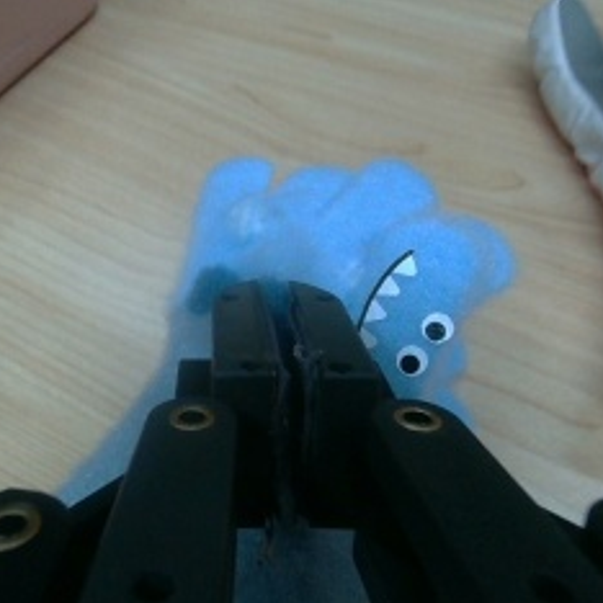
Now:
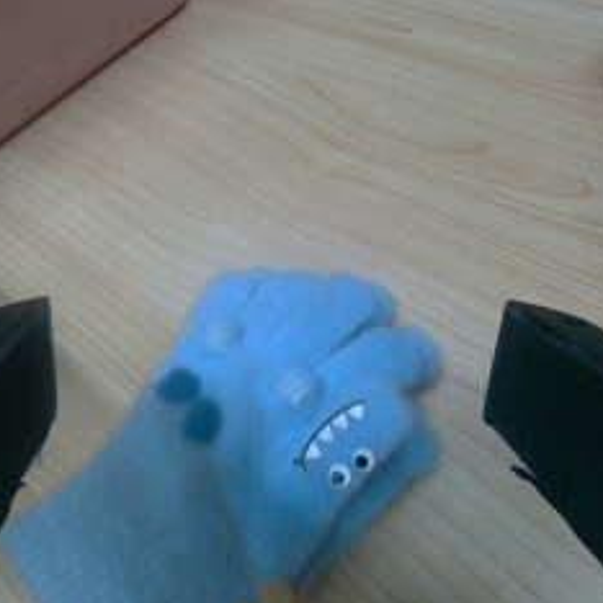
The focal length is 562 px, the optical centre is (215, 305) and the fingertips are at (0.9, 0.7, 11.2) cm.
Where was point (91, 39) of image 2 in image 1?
[5, 51]
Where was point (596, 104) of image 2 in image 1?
[510, 104]
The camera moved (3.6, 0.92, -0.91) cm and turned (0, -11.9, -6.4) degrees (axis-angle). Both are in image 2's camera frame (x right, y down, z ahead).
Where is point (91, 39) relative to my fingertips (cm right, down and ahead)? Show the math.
Same point in image 1: (5, 51)
Lens distortion: small
Corrected for the turn = (5, 51) rotated by (0, 11.9, 6.4) degrees = (157, 49)
Disparity in x = 157 - 91 = 66 px
Pixels from centre = 157 - 215 = -58 px
Depth = (focal length × move right - pixels from centre × move ahead) / disparity = (562 × 3.6 - (-58) × (-0.91)) / 66 = (2023.2 - 52.78) / 66 = 1970.42 / 66 = 29.9 cm
Right of the camera = (x - centre x) × depth / focal length = (91 - 215) × 29.9 / 562 = -6.6 cm
Down from the camera = (y - centre y) × depth / focal length = (39 - 305) × 29.9 / 562 = -14.2 cm
From the fingertips = (right, down, depth) - fingertips = (-6.6, -14.2, 29.9) - (0.9, 0.7, 11.2) = (-7.5, -14.9, 18.7) cm
Between the fingers? no
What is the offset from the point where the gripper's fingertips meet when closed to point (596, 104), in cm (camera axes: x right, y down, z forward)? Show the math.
Same point in image 1: (510, 104)
Lens distortion: small
Corrected for the turn = (510, 104) rotated by (0, 11.9, 6.4) degrees = (705, 120)
Disparity in x = 705 - 596 = 109 px
Pixels from centre = 705 - 215 = 490 px
Depth = (focal length × move right - pixels from centre × move ahead) / disparity = (562 × 3.6 - 490 × (-0.91)) / 109 = (2023.2 - (-445.9)) / 109 = 2469.1 / 109 = 22.7 cm
Right of the camera ≈ 15.6 cm
Down from the camera ≈ -8.2 cm
From the fingertips = (right, down, depth) - fingertips = (15.6, -8.2, 22.7) - (0.9, 0.7, 11.2) = (14.7, -8.9, 11.5) cm
Between the fingers? no
